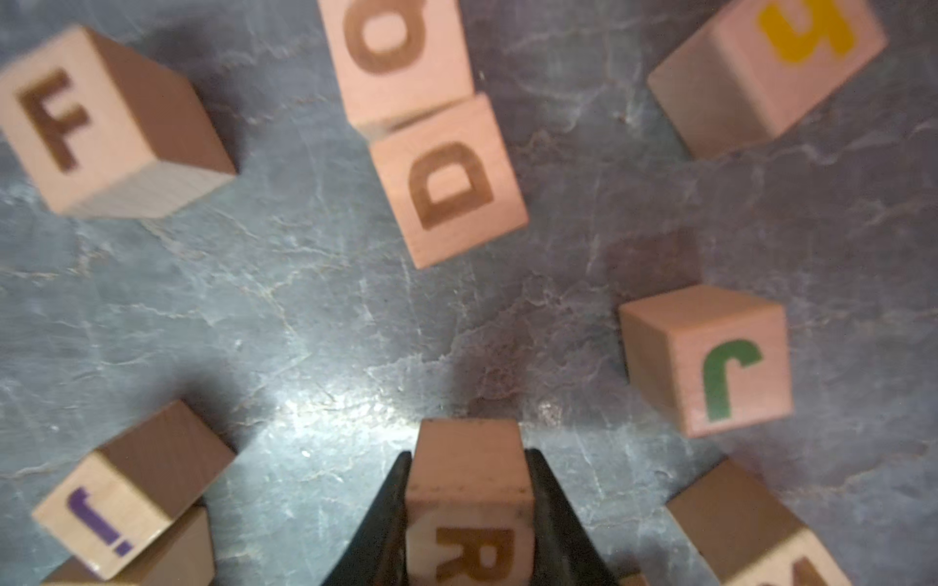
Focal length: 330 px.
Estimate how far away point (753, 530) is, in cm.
10.1
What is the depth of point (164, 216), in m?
0.11
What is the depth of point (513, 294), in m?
0.11
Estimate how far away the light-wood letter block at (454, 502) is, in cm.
7.5
